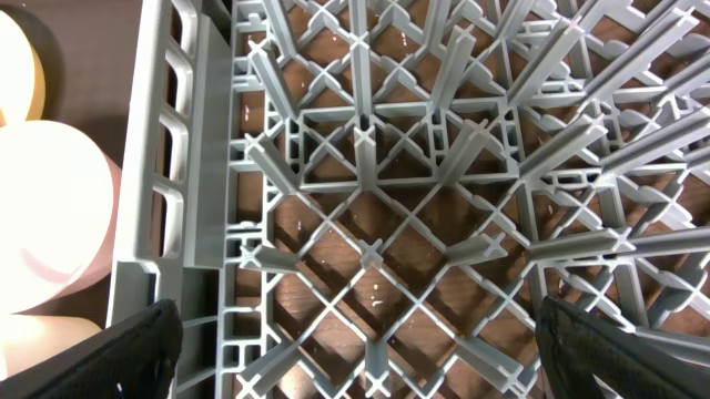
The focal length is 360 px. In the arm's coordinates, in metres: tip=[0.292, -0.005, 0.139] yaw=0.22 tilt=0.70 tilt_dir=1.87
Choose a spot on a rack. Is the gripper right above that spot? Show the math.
Rack: pixel (366, 166)
Spot straight below the gripper: (366, 310)
Offset right in the image ≈ 0.002 m
Offset up in the image ≈ 0.075 m
Image right, in the arm's axes = (cos(yaw), sin(yaw)) = (cos(0.22), sin(0.22)) = (0.976, 0.218)
Image up, in the arm's axes = (-sin(yaw), cos(yaw)) = (-0.218, 0.976)
Move = offset right × image right + offset up × image up = 0.002 × (0.976, 0.218) + 0.075 × (-0.218, 0.976) = (-0.014, 0.074) m
Target = tip + move = (0.292, -0.005) + (-0.014, 0.074) = (0.278, 0.069) m
Distance to move = √((-0.014)² + 0.074²) = 0.075 m
Lined up (within 0.02 m)? 0.075 ≥ 0.02, so no
